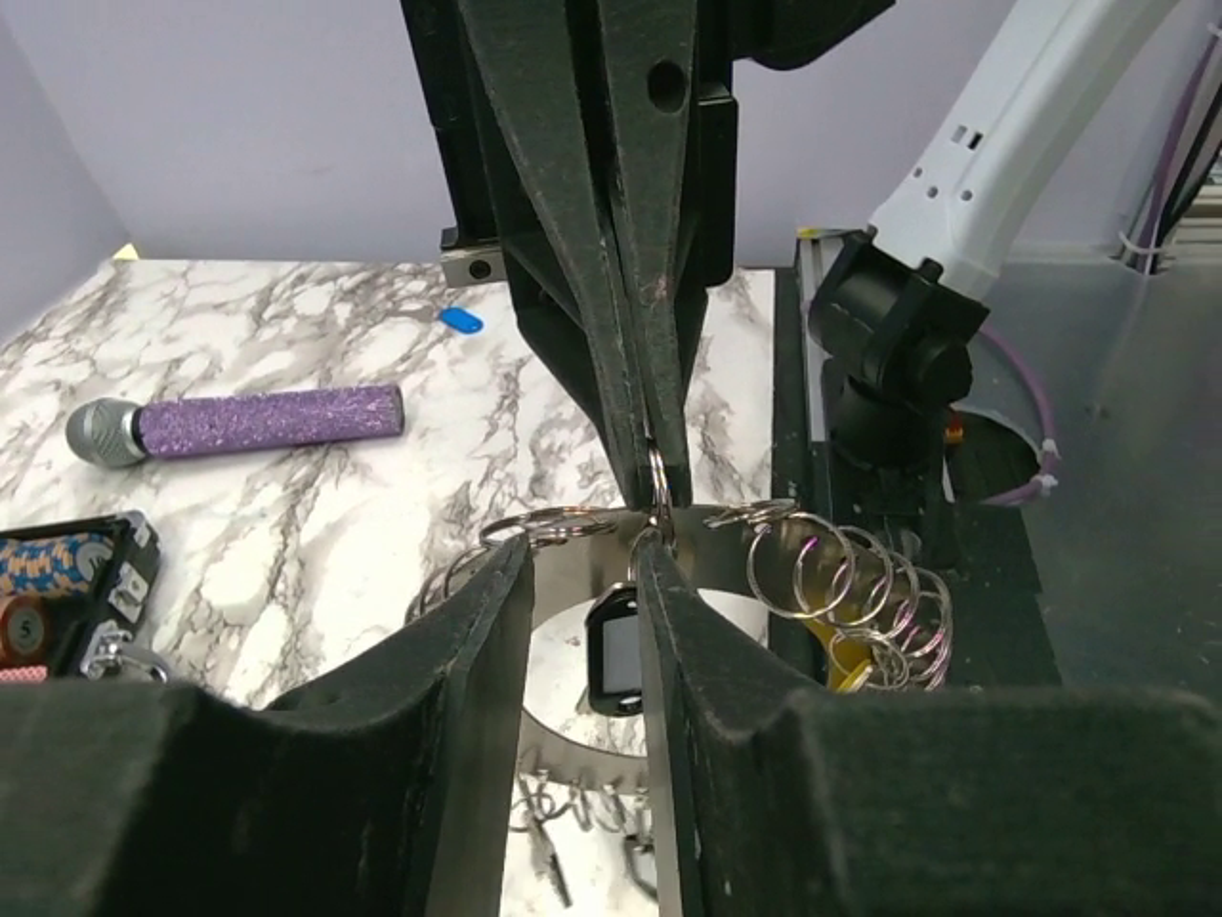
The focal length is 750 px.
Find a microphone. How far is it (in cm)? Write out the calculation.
Location: (111, 434)
Opposite edges: (67, 434), (403, 419)
Span in pixels = sqrt((403 - 67)^2 + (434 - 419)^2) = 336 px
True span: about 23.8 cm
Distance = focal length * true span / span in pixels = 750 * 23.8 / 336 = 53.1 cm
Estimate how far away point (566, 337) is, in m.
0.180
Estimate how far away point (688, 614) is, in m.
0.105
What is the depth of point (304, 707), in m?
0.070
